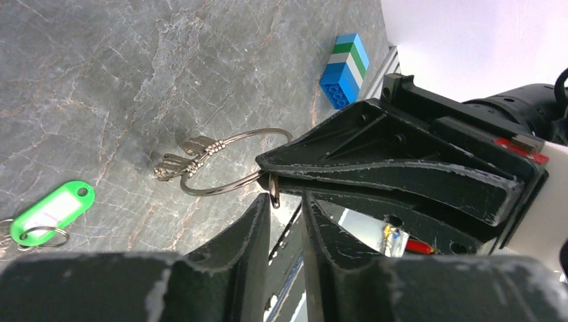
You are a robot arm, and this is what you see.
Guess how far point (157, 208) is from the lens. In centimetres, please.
24.5 cm
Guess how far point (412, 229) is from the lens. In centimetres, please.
15.3 cm
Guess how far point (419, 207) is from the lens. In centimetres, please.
14.6 cm
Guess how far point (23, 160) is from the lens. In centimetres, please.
17.3 cm
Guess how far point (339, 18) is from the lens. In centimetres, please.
45.2 cm
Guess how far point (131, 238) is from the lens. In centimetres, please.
23.0 cm
